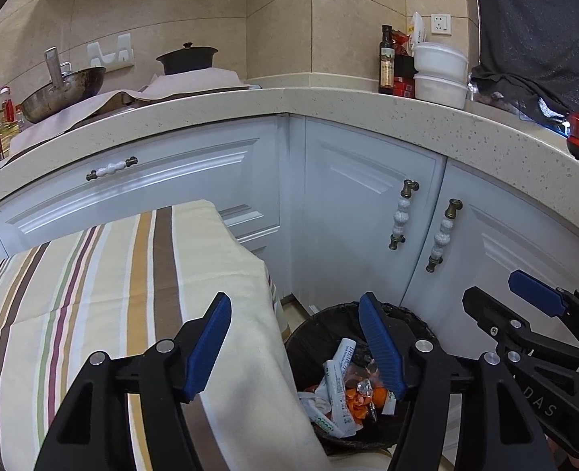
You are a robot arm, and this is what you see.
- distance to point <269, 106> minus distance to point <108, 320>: 30.5 centimetres
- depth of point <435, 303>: 35.6 centimetres
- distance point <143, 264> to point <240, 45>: 103.4 centimetres
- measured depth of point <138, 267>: 26.9 centimetres
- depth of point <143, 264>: 27.5 centimetres
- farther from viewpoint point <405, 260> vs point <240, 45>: Point <240, 45>
